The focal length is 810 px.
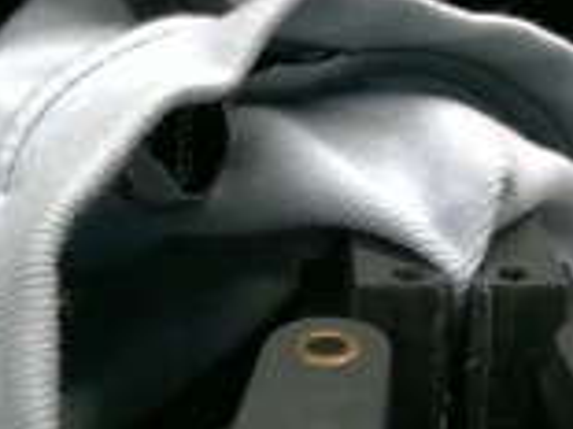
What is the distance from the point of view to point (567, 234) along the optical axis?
116 millimetres

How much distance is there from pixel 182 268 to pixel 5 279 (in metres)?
0.041

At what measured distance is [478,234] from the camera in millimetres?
87

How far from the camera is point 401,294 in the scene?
80 millimetres

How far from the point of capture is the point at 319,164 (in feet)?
0.315

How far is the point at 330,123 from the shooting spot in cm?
10.9

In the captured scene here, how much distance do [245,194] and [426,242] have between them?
25mm

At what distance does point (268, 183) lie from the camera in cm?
9.9

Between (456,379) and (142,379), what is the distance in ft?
0.174

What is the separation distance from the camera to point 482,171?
0.297ft

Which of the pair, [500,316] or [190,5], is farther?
[190,5]

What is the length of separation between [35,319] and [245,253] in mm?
41

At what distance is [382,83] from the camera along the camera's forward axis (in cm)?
11.7

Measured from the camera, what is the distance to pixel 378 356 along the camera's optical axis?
7.0cm

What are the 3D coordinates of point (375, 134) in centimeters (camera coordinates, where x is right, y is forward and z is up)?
(1.2, 10.4, 1.0)

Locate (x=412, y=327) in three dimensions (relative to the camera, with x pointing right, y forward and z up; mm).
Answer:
(13, 81, -11)

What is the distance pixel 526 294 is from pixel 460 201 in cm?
1.5

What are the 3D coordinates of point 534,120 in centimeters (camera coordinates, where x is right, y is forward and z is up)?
(4.0, 12.7, 1.5)

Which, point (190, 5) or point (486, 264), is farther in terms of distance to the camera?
point (190, 5)
